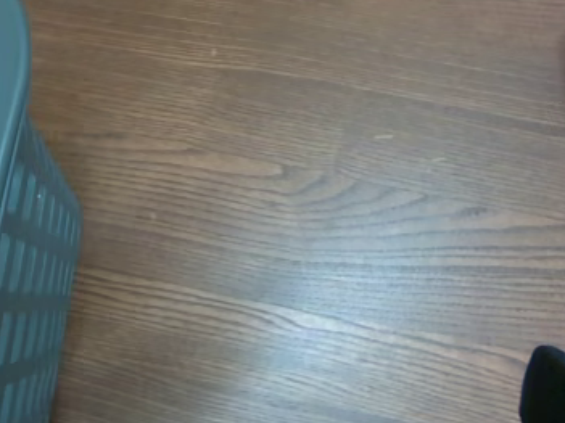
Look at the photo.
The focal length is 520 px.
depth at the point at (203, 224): 18.0 in
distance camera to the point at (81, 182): 17.9 in
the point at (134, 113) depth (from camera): 18.6 in
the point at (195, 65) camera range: 19.2 in
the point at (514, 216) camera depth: 19.2 in
